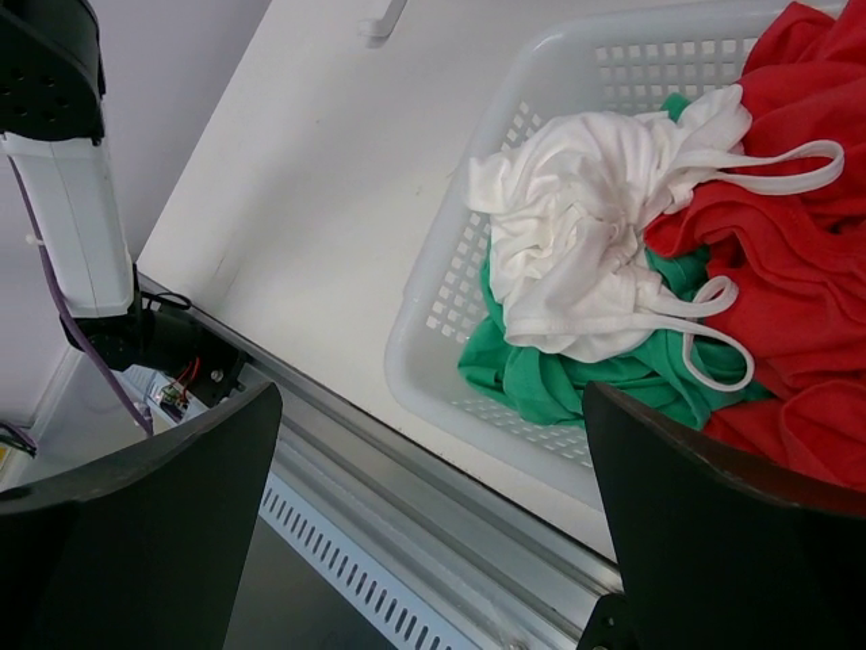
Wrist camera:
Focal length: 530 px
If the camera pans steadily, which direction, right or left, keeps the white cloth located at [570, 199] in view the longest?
right
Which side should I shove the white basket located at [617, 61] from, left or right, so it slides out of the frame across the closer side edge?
left
